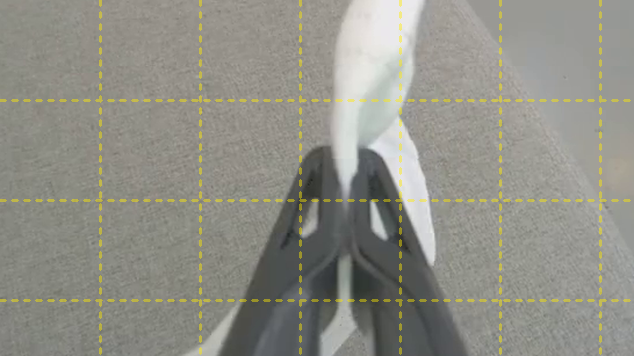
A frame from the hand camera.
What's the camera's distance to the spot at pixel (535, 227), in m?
Approximately 0.292 m.
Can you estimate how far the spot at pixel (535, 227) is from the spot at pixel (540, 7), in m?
~0.638 m
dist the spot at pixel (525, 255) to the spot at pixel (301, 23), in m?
About 0.187 m apart.
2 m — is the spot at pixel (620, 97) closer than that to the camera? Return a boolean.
true
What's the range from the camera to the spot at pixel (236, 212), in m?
Its depth is about 0.296 m.
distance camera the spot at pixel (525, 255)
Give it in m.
Estimated at 0.286 m.
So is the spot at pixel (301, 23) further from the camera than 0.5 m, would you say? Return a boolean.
false
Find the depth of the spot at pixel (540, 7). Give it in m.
Maybe 0.822 m.
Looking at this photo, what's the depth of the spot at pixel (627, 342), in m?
About 0.270 m.
